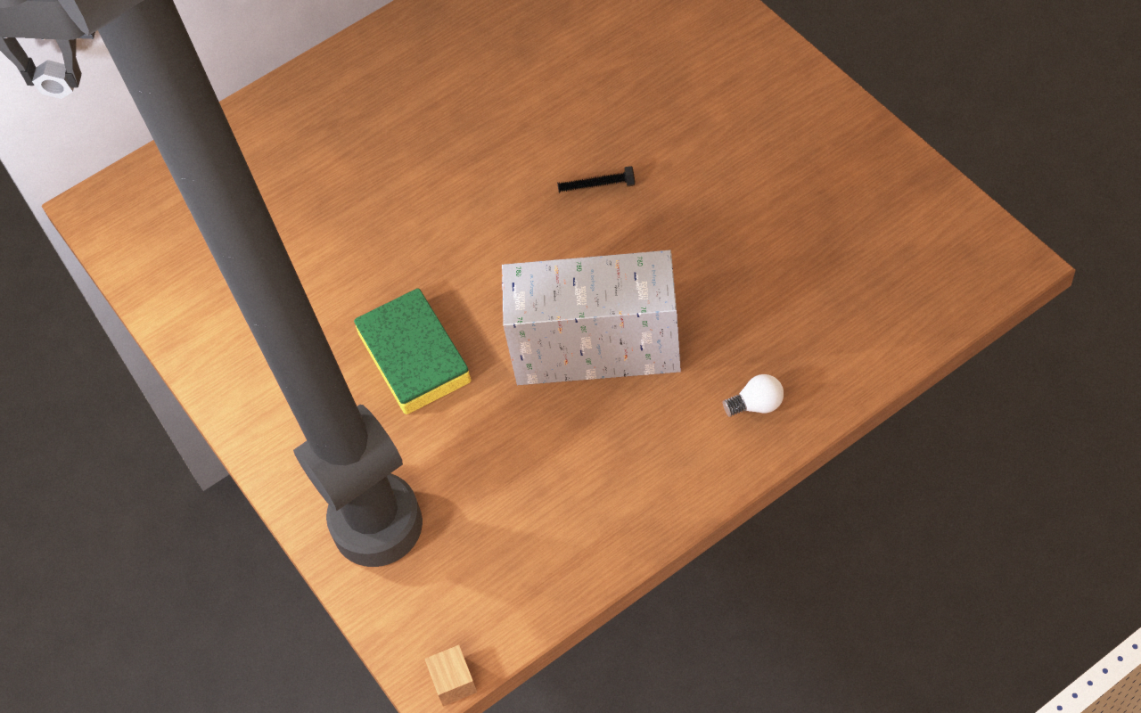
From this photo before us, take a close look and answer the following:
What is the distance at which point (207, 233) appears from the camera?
1.102m

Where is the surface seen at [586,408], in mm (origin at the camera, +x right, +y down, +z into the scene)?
(14, 48, 1510)

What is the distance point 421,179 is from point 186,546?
0.768 m

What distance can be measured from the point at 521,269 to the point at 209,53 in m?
0.469

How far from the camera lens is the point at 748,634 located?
2.052 metres

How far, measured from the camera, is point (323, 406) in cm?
125.9

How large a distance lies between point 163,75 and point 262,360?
0.615m

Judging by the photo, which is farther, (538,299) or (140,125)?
(140,125)

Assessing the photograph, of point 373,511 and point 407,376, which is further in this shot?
point 407,376

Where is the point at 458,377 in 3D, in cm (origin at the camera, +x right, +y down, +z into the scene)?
(-10.4, 2.0, 152.0)

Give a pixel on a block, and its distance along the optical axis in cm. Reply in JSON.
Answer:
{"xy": [450, 676], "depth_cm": 135.4}

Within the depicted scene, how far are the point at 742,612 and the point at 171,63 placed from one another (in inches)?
50.42

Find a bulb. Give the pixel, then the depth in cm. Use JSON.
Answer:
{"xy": [756, 397], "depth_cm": 146.6}

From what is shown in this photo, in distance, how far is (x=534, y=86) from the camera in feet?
5.665

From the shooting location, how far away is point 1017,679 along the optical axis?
1989mm

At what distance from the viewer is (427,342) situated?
1535 mm

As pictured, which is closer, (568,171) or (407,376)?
(407,376)

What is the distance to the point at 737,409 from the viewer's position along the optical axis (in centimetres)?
147.3

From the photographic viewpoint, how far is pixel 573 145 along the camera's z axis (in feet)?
5.509
